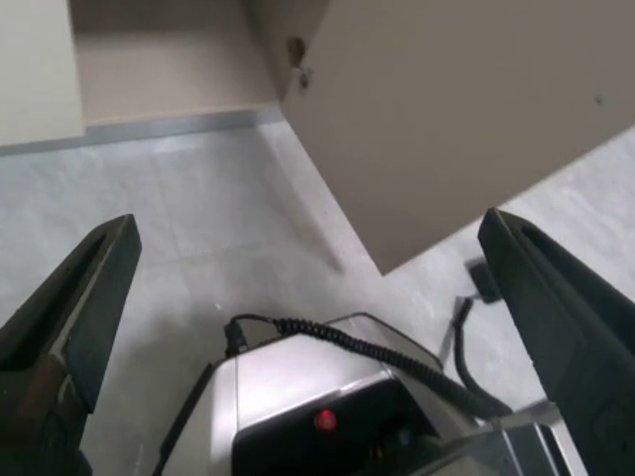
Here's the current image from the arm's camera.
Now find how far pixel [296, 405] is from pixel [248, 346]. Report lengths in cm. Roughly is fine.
10 cm.
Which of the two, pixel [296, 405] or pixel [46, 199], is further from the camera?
Pixel [46, 199].
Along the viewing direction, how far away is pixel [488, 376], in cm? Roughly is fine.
102 cm.
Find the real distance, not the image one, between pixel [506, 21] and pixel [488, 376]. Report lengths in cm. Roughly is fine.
77 cm.
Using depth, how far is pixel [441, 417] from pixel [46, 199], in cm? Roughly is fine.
75 cm.
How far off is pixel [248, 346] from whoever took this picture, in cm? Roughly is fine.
63 cm.
